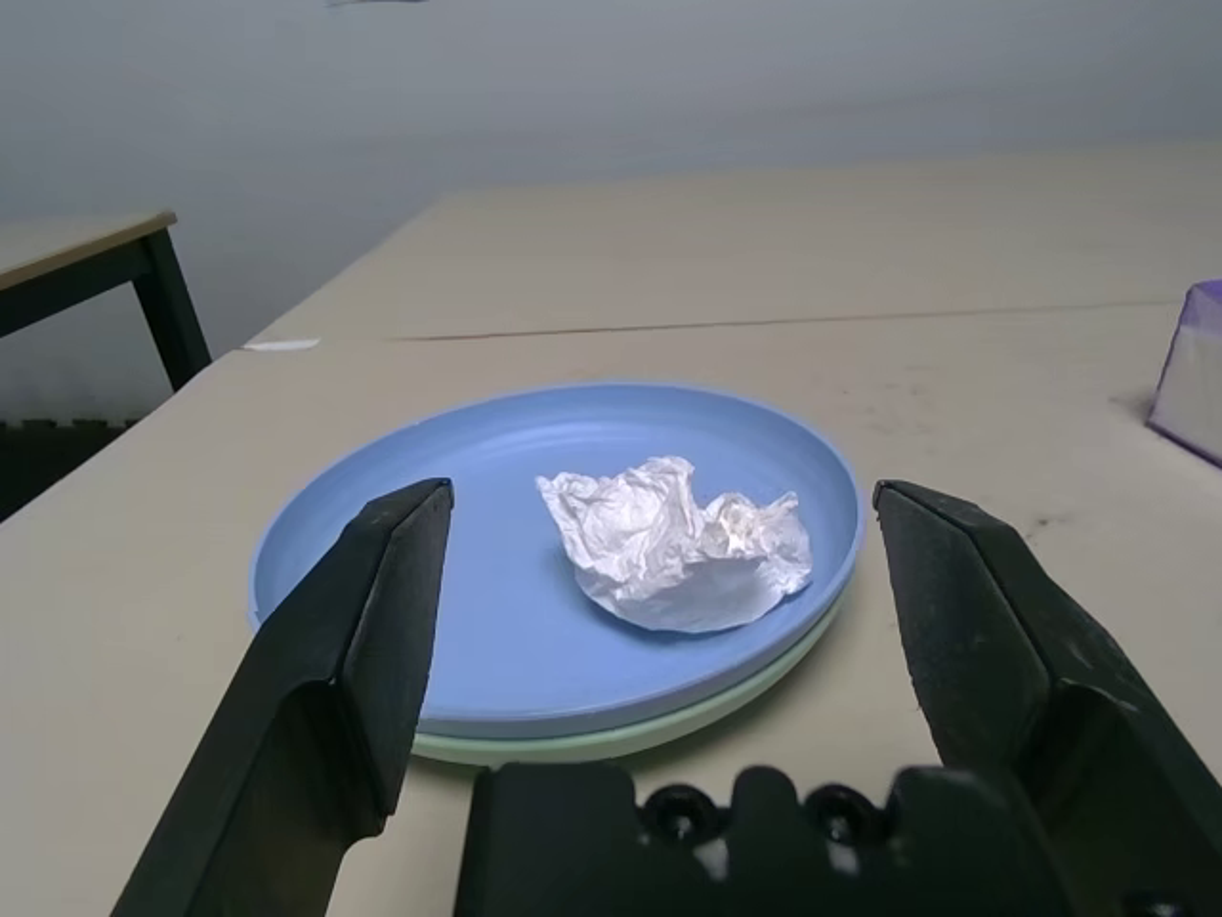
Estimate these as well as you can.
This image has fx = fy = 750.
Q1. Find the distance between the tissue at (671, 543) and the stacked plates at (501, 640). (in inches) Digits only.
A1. 2.5

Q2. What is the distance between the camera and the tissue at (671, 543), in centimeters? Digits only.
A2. 20.1

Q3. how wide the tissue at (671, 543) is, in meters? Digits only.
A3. 0.065

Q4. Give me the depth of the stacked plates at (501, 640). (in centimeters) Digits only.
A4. 22.7

